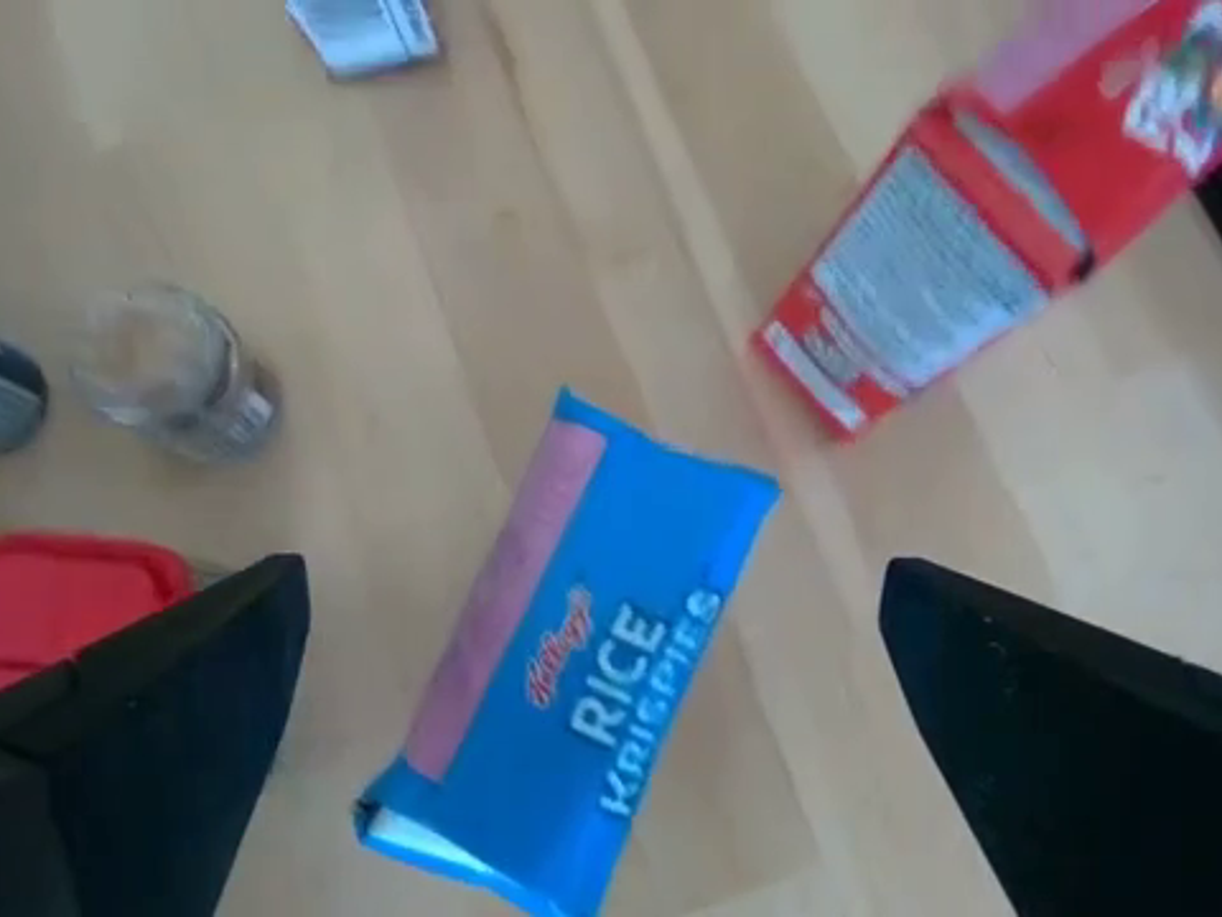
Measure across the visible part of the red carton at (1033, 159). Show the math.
Real span ≈ 3.8 cm
Opposite edges: (964, 80), (1115, 253)
Span in pixels = sqrt((1115 - 964)^2 + (253 - 80)^2) = 230 px
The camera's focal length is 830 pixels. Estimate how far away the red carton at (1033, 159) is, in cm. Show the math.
Distance = focal length * real span / span in pixels = 830 * 3.8 / 230 = 13.7 cm
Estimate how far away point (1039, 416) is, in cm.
24.9
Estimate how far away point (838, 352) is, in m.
0.21
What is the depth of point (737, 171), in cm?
26.9
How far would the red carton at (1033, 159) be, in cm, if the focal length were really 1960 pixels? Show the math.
Distance = focal length * real span / span in pixels = 1960 * 3.8 / 230 = 32.4 cm
